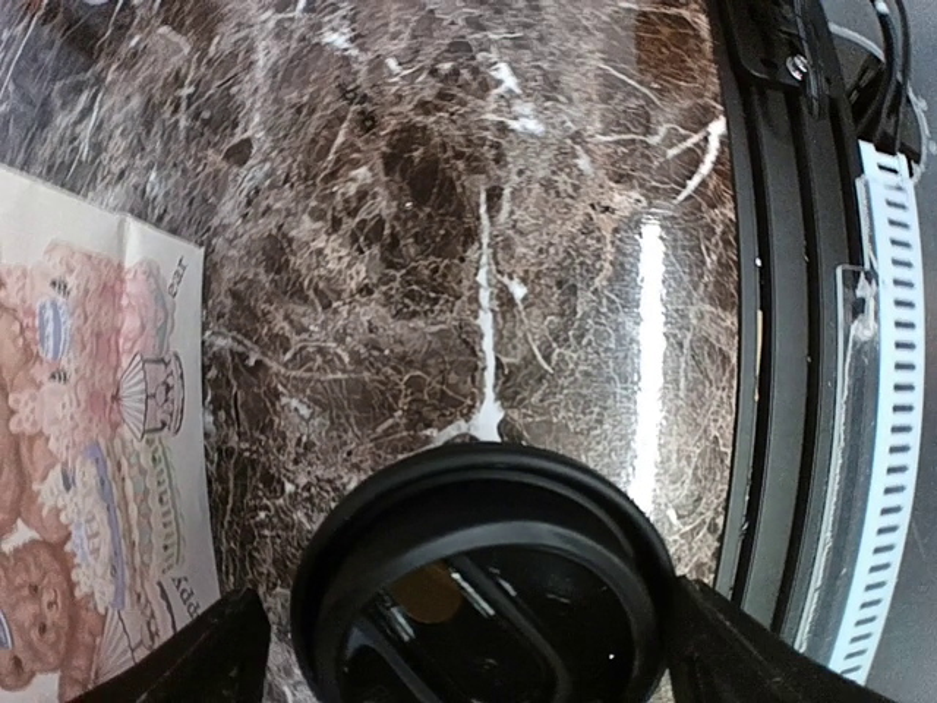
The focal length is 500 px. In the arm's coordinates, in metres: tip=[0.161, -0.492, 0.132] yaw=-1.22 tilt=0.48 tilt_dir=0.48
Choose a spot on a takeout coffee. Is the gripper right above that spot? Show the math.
Takeout coffee: at (483, 563)
Going straight down, the gripper lands at: (468, 619)
Offset right in the picture ≈ 0.003 m
Offset up in the picture ≈ 0.015 m
Picture right, in the arm's axes = (cos(yaw), sin(yaw)) = (cos(-1.22), sin(-1.22)) = (0.344, -0.939)
Picture up, in the arm's axes = (-sin(yaw), cos(yaw)) = (0.939, 0.344)
Move = offset right × picture right + offset up × picture up = 0.003 × (0.344, -0.939) + 0.015 × (0.939, 0.344) = (0.015, 0.002) m
Target = tip + move = (0.161, -0.492) + (0.015, 0.002) = (0.176, -0.490) m
Distance to move = √(0.015² + 0.002²) = 0.015 m
Lined up (within 0.02 m)? 0.015 < 0.02, so yes
